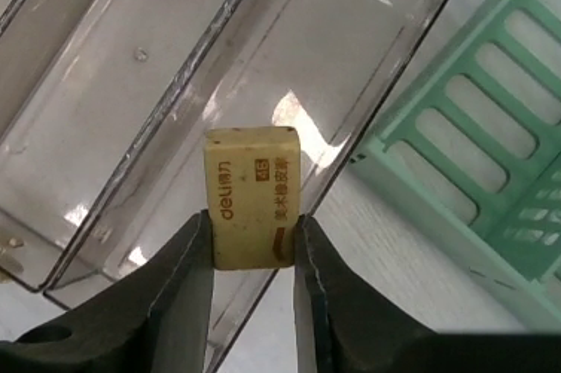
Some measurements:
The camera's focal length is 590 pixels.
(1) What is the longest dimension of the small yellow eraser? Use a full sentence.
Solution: The longest side of the small yellow eraser is approximately 3.5 cm.
